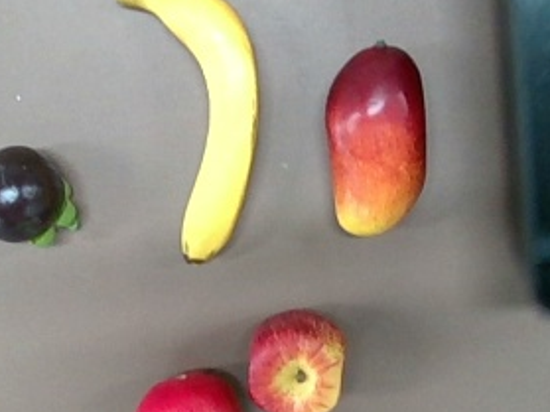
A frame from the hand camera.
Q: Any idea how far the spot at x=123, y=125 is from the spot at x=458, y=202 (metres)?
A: About 0.235 metres.
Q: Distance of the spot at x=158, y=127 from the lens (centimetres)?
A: About 51.9 centimetres.
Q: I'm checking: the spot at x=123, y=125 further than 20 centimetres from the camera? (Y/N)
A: Y.
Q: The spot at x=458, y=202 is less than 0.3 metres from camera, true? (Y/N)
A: N.
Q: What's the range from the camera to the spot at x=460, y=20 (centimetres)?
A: About 50.5 centimetres.
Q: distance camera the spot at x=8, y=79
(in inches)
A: About 20.2 inches.
